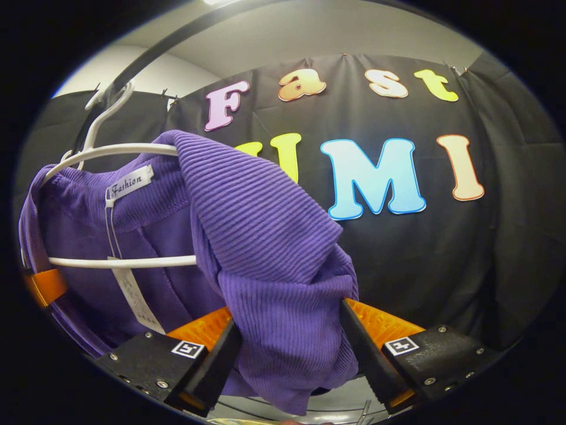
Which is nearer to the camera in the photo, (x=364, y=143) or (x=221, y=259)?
(x=221, y=259)

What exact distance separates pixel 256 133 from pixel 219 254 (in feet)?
2.760

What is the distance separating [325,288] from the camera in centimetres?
11.0

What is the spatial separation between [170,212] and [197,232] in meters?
0.045

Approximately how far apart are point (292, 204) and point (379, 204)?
563 millimetres

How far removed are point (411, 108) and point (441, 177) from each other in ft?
1.146

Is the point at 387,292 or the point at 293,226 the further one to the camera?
the point at 387,292

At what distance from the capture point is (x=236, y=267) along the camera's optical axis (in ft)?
0.309

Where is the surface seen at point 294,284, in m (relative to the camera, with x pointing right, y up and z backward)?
(0.006, -0.046, -0.100)

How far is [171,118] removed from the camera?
36.85 inches

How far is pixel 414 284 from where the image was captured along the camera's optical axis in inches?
20.55

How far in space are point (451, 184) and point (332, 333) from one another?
0.721 metres

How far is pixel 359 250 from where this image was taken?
0.588 meters

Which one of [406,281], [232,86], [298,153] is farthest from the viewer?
[232,86]

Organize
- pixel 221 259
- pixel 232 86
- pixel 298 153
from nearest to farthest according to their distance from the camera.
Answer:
pixel 221 259 → pixel 298 153 → pixel 232 86

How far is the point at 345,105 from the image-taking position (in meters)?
0.639

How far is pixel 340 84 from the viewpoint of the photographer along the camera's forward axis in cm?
64.2

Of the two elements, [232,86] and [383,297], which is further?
[232,86]

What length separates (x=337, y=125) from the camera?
65.2 cm

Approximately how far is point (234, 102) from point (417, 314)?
1.442 meters

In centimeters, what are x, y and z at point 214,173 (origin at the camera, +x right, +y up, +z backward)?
(-3.7, 2.3, -9.4)

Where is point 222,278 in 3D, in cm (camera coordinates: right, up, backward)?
(-3.4, -4.1, -9.5)

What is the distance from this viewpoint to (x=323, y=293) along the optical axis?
0.109m
